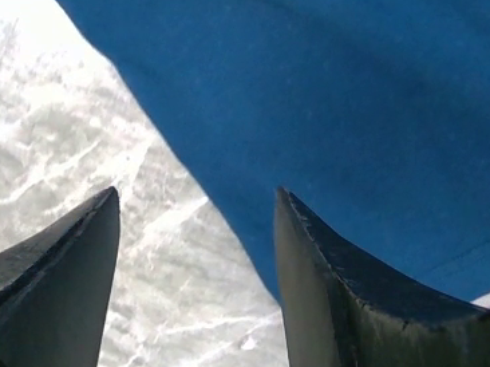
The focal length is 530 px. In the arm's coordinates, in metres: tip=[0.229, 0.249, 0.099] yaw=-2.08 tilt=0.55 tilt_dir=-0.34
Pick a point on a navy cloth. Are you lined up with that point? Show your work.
Navy cloth: pixel (367, 16)
Going straight down, the gripper lands at: (224, 113)
Error right in the picture ~ 0.058 m
Error up in the picture ~ 0.042 m
Picture right, in the arm's axes = (cos(yaw), sin(yaw)) = (cos(-2.08), sin(-2.08)) = (-0.487, -0.873)
Picture up, in the arm's axes = (-sin(yaw), cos(yaw)) = (0.873, -0.487)
Move = error right * picture right + error up * picture up = 0.058 * (-0.487, -0.873) + 0.042 * (0.873, -0.487) = (0.008, -0.071) m
New position = tip + move = (0.229, 0.249) + (0.008, -0.071) = (0.237, 0.178) m
Length of the move = sqrt(0.008**2 + (-0.071)**2) = 0.071 m
Lined up (within 0.02 m)? 0.071 >= 0.02, so no
